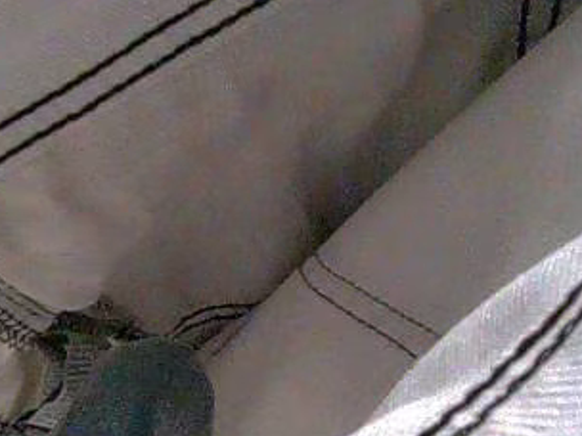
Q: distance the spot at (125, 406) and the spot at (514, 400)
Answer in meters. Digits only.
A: 0.035
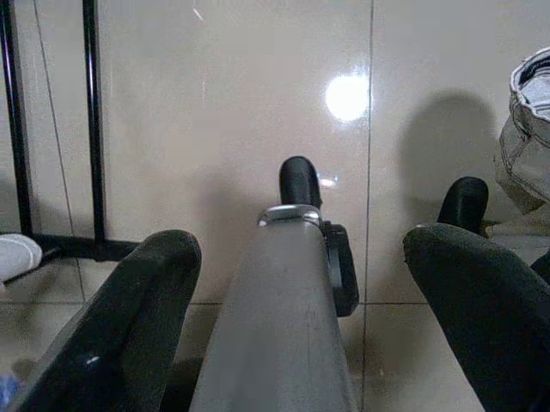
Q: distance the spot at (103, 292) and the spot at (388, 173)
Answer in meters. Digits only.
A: 0.583
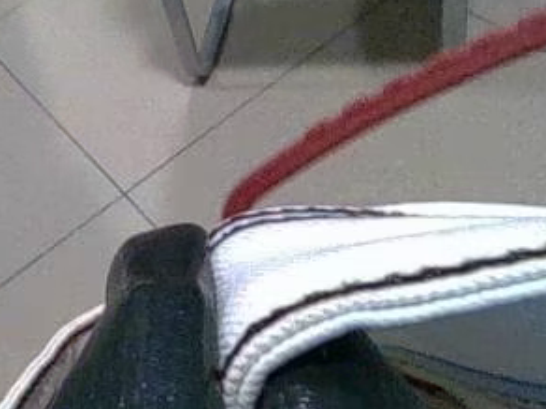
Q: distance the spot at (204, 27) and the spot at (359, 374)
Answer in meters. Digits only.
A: 1.205
